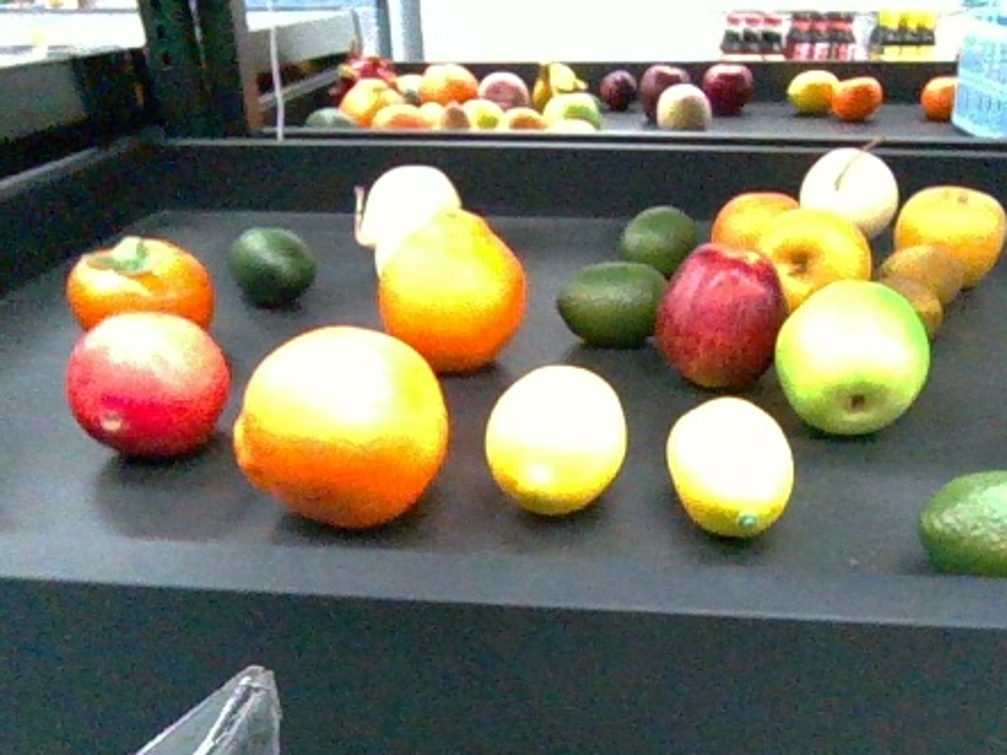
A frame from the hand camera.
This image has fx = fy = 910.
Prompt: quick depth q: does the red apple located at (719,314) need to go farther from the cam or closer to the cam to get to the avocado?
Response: Closer.

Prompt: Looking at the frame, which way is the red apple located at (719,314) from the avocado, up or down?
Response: Up.

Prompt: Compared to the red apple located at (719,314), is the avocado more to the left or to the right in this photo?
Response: Right.

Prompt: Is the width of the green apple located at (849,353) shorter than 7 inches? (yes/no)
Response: Yes.

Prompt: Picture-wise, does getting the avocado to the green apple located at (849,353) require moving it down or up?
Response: Up.

